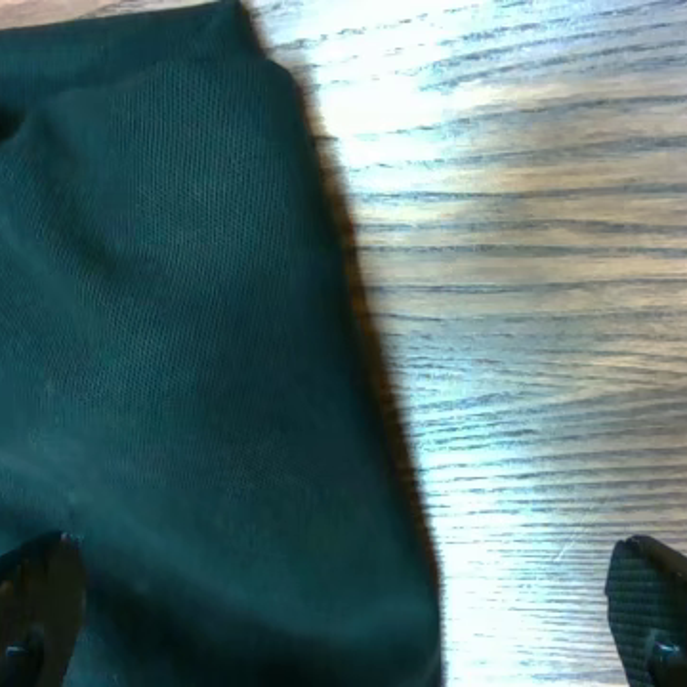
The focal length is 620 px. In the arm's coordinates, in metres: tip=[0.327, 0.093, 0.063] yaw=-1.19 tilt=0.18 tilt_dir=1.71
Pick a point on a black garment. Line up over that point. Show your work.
Black garment: pixel (50, 334)
Going straight down, the gripper lands at: (394, 374)
Offset right in the picture ≈ -0.078 m
Offset up in the picture ≈ 0.015 m
Picture right, in the arm's axes = (cos(yaw), sin(yaw)) = (cos(-1.19), sin(-1.19)) = (0.372, -0.928)
Picture up, in the arm's axes = (-sin(yaw), cos(yaw)) = (0.928, 0.372)
Move = offset right × picture right + offset up × picture up = -0.078 × (0.372, -0.928) + 0.015 × (0.928, 0.372) = (-0.015, 0.078) m
New position = tip + move = (0.327, 0.093) + (-0.015, 0.078) = (0.312, 0.171) m
Length of the move = √((-0.015)² + 0.078²) = 0.079 m
Already lined up (within 0.02 m)? 0.079 ≥ 0.02, so no
